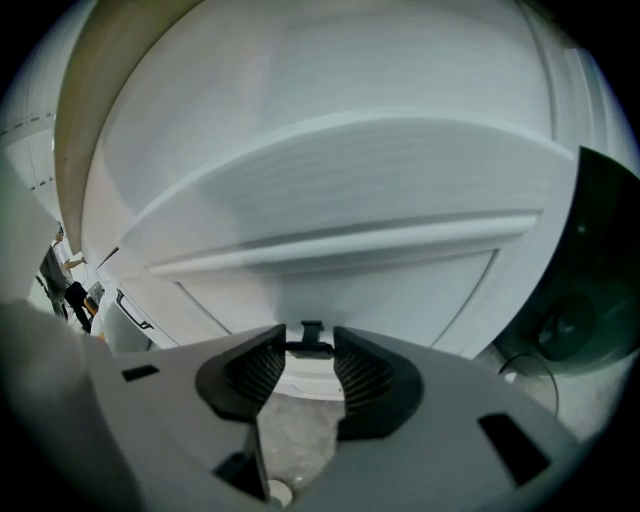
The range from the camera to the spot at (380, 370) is 57 mm.
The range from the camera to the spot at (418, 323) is 93 mm.
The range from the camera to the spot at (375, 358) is 62 mm.
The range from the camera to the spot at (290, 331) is 111 mm.
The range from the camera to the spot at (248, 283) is 85 mm.
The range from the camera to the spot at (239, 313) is 104 mm.
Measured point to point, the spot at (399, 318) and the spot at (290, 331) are 81 mm apart.
